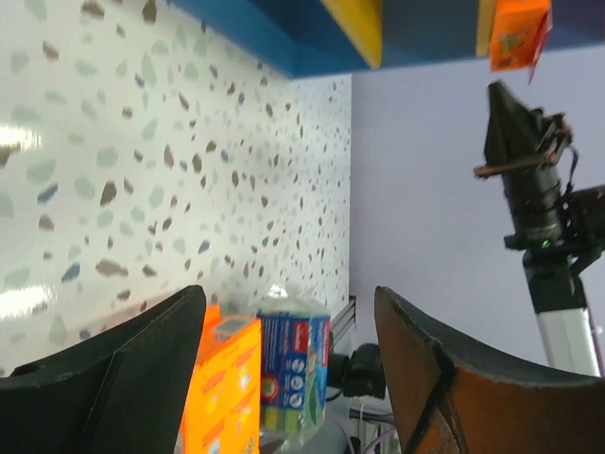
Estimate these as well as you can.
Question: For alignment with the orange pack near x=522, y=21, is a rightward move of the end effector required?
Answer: Yes.

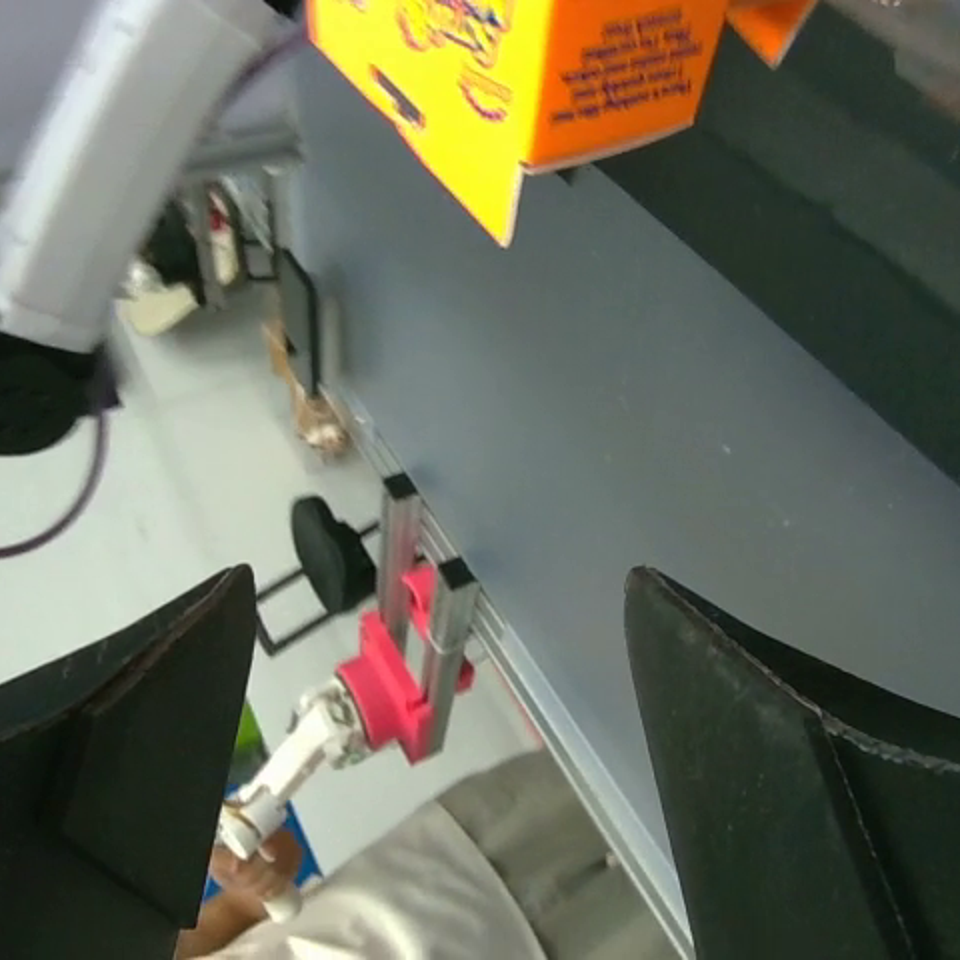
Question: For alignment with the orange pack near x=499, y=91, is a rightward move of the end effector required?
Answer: Yes.

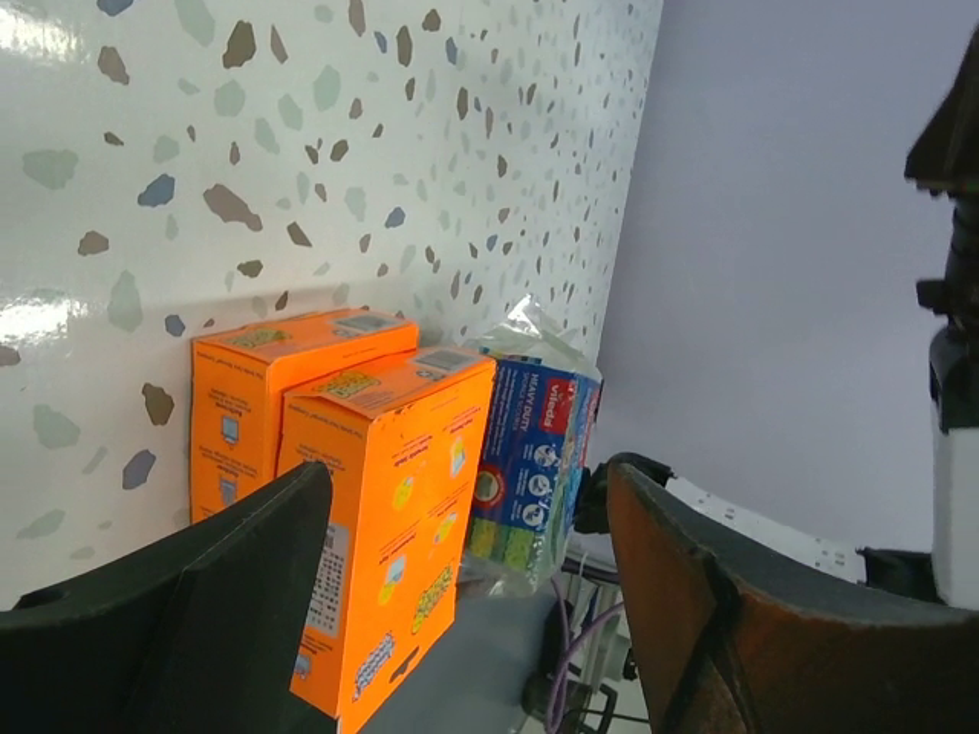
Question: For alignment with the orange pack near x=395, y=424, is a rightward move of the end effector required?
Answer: No.

